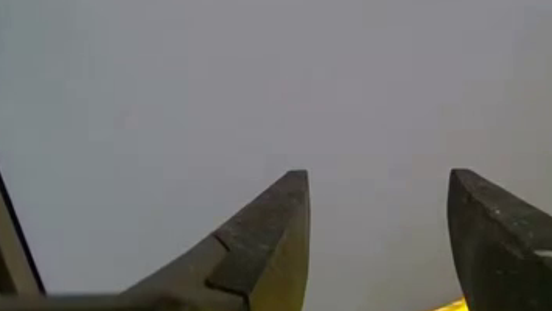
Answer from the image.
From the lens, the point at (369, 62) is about 214 millimetres away.
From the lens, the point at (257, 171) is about 213 millimetres away.
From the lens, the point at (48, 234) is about 214 millimetres away.
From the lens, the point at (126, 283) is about 212 millimetres away.
